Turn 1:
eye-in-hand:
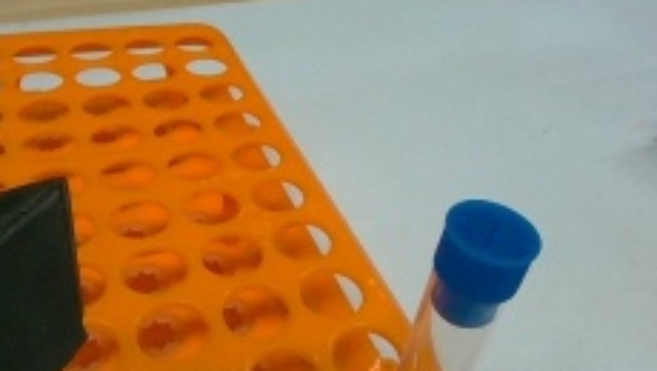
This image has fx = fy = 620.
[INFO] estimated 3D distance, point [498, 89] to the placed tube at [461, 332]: 30.0 centimetres
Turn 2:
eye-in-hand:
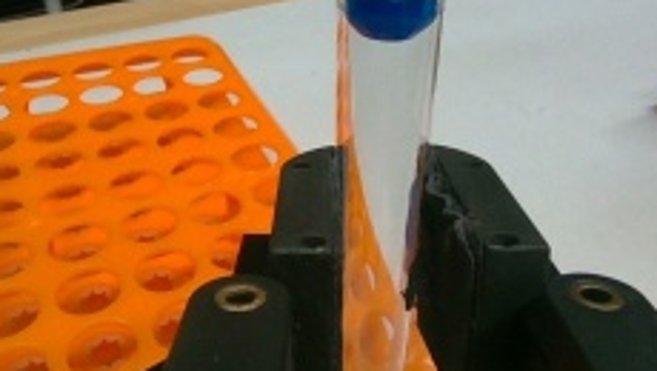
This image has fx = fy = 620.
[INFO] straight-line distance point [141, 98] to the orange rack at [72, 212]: 7.5 centimetres
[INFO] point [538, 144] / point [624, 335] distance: 28.9 centimetres
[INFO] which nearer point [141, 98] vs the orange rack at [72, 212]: the orange rack at [72, 212]
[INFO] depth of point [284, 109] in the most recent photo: 35.3 centimetres
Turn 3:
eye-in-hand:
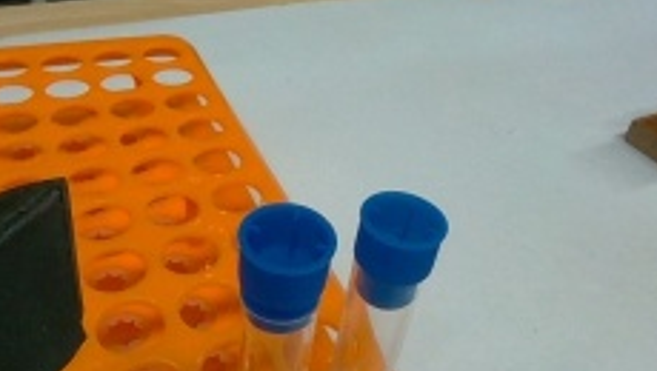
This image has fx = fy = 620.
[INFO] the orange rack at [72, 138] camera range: 23.6 centimetres
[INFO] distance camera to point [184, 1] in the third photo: 51.2 centimetres
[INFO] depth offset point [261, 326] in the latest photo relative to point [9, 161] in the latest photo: -11.3 centimetres
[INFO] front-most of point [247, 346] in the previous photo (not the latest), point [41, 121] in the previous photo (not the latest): point [247, 346] in the previous photo (not the latest)
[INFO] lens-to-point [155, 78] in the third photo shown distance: 29.8 centimetres
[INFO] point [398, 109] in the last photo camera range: 37.4 centimetres
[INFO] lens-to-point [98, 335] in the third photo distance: 16.8 centimetres
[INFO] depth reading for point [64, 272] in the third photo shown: 8.2 centimetres
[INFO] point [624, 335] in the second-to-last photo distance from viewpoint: 6.5 centimetres
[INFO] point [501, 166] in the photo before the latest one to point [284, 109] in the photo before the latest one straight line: 12.3 centimetres
